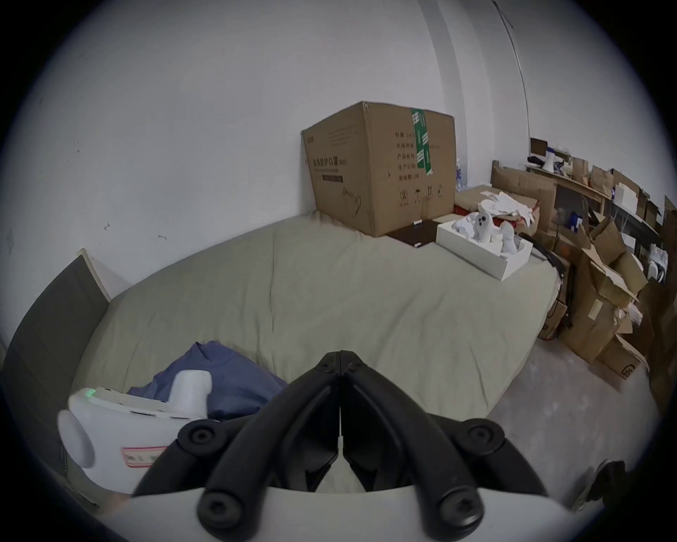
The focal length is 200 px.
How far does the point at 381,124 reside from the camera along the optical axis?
543 mm

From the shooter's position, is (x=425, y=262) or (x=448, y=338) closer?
(x=448, y=338)

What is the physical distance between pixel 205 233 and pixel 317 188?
26.61 inches

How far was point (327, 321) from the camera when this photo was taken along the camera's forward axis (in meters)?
0.41

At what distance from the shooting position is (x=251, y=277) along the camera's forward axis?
0.60 meters

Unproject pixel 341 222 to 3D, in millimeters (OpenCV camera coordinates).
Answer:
(16, -226, 917)

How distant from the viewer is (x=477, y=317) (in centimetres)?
35.0

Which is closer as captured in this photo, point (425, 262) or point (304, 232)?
point (425, 262)

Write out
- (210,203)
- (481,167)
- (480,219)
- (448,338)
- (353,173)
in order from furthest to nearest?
(481,167)
(210,203)
(353,173)
(480,219)
(448,338)

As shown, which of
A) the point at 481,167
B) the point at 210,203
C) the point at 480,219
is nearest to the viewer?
the point at 480,219

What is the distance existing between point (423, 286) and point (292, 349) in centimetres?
33.3

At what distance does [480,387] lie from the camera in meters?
0.23

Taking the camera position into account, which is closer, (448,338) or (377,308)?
(448,338)

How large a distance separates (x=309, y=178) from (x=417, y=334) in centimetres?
105.2

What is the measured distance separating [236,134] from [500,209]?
53.21 inches

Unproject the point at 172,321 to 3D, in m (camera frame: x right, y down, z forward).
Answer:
(-0.507, 0.152, 0.463)

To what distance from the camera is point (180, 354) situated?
357mm

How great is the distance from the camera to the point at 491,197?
0.88 meters

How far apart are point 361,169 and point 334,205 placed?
32.8 cm

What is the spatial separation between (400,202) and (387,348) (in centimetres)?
57.8

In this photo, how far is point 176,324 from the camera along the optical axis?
0.45m

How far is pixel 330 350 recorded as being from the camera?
0.35 metres

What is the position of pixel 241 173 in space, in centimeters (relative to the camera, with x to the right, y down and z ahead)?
(-51.5, -51.6, 90.1)
